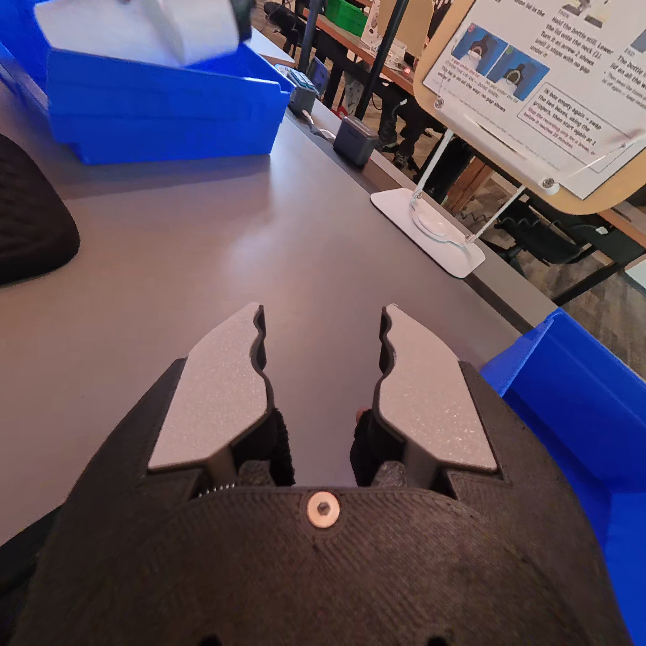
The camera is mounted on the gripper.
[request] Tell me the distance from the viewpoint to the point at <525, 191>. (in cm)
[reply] 137.3 cm
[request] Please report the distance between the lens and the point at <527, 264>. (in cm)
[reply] 248.7 cm
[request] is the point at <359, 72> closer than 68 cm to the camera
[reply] No
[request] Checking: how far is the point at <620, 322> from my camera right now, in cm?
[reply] 251.7 cm
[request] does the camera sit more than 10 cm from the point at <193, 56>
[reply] Yes
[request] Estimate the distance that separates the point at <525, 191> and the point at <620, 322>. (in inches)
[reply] 85.9 in
